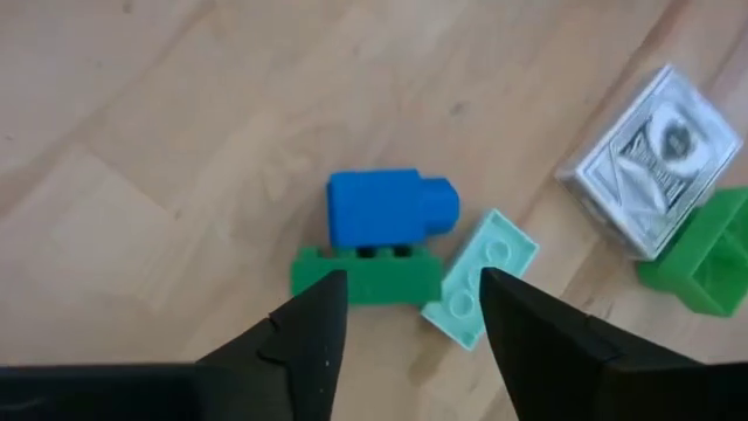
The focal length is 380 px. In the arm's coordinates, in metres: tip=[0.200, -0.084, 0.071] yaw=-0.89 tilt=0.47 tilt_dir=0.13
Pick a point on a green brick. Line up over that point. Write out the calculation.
Green brick: at (365, 277)
Going straight down, the gripper lands at: (371, 266)
Error right in the picture ≈ -0.003 m
Error up in the picture ≈ -0.005 m
Picture right, in the arm's axes = (cos(yaw), sin(yaw)) = (cos(-0.89), sin(-0.89)) = (0.629, -0.777)
Picture up, in the arm's axes = (-sin(yaw), cos(yaw)) = (0.777, 0.629)
Move = error right * picture right + error up * picture up = -0.003 * (0.629, -0.777) + (-0.005) * (0.777, 0.629) = (-0.006, -0.001) m
New position = tip + move = (0.200, -0.084) + (-0.006, -0.001) = (0.194, -0.085) m
Length of the move = sqrt((-0.006)^2 + (-0.001)^2) = 0.006 m
Lined up to begin with (within 0.02 m)? 0.006 < 0.02, so yes
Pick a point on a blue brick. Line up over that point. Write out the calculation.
Blue brick: at (386, 209)
Going straight down, the gripper lands at: (371, 266)
Error right in the picture ≈ 0.006 m
Error up in the picture ≈ 0.023 m
Picture right, in the arm's axes = (cos(yaw), sin(yaw)) = (cos(-0.89), sin(-0.89)) = (0.629, -0.777)
Picture up, in the arm's axes = (-sin(yaw), cos(yaw)) = (0.777, 0.629)
Move = error right * picture right + error up * picture up = 0.006 * (0.629, -0.777) + 0.023 * (0.777, 0.629) = (0.022, 0.010) m
New position = tip + move = (0.200, -0.084) + (0.022, 0.010) = (0.222, -0.074) m
Length of the move = sqrt(0.022^2 + 0.010^2) = 0.024 m
Lined up to begin with (within 0.02 m)? 0.024 >= 0.02, so no
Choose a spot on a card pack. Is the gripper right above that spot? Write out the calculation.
Card pack: at (649, 160)
Going straight down, the gripper lands at: (371, 266)
Error right in the picture ≈ 0.159 m
Error up in the picture ≈ 0.053 m
Picture right, in the arm's axes = (cos(yaw), sin(yaw)) = (cos(-0.89), sin(-0.89)) = (0.629, -0.777)
Picture up, in the arm's axes = (-sin(yaw), cos(yaw)) = (0.777, 0.629)
Move = error right * picture right + error up * picture up = 0.159 * (0.629, -0.777) + 0.053 * (0.777, 0.629) = (0.141, -0.090) m
New position = tip + move = (0.200, -0.084) + (0.141, -0.090) = (0.341, -0.174) m
Length of the move = sqrt(0.141^2 + (-0.090)^2) = 0.167 m
Lined up (within 0.02 m)? 0.167 >= 0.02, so no
